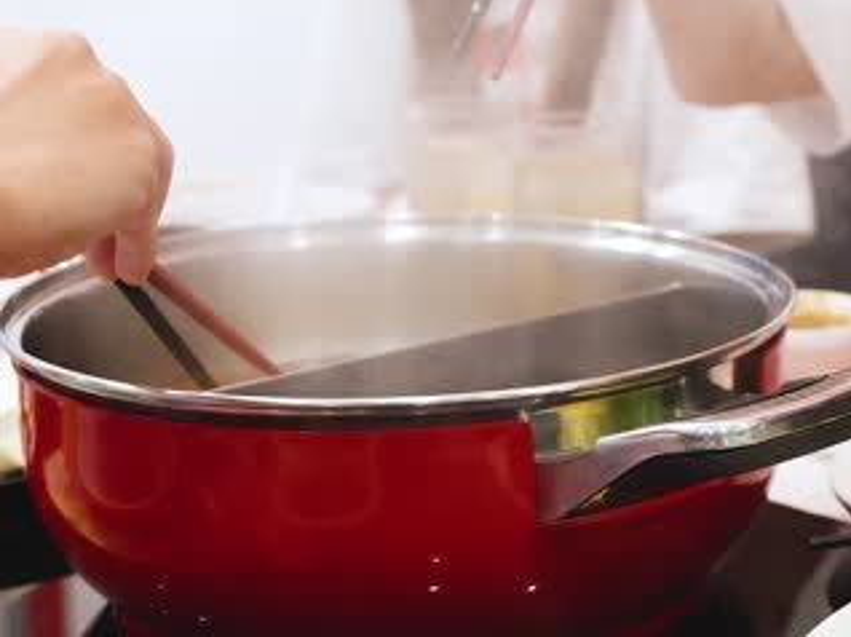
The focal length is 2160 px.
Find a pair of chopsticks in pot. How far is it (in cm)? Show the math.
Pixel: (199, 317)
Opposite edges: (116, 282), (271, 376)
Span in the image = sqrt((271 - 116)^2 + (376 - 282)^2) = 181 px
Physical span: about 6.8 cm
Depth = focal length * physical span / span in the image = 2160 * 6.8 / 181 = 81.1 cm
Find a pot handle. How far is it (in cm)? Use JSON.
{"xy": [713, 445], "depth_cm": 68.5}
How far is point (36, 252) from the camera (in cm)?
72.6
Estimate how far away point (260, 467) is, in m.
0.684
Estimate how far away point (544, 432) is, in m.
0.689
